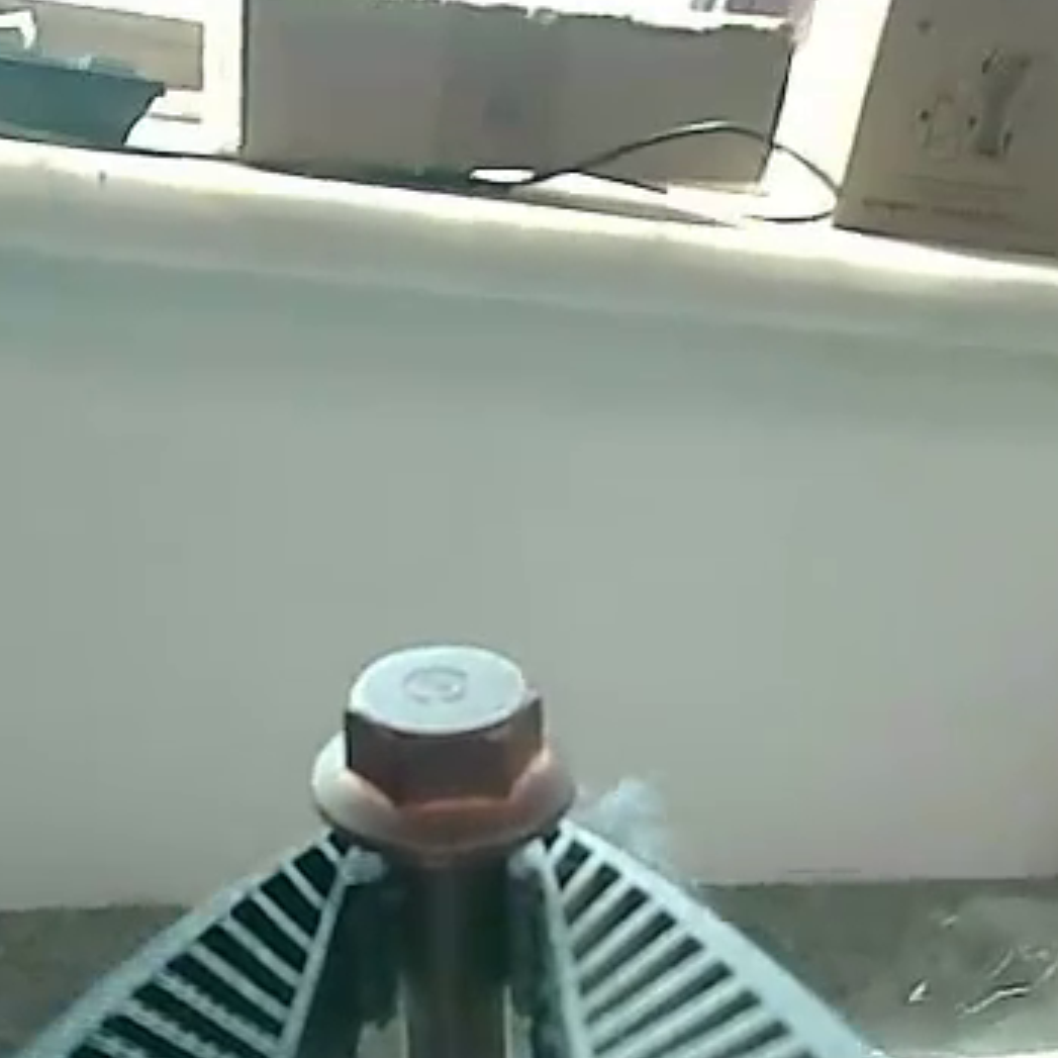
the cardboard box at (368, 83) major axis length (cm)	19
distance from camera to the cardboard box at (368, 83) (cm)	44
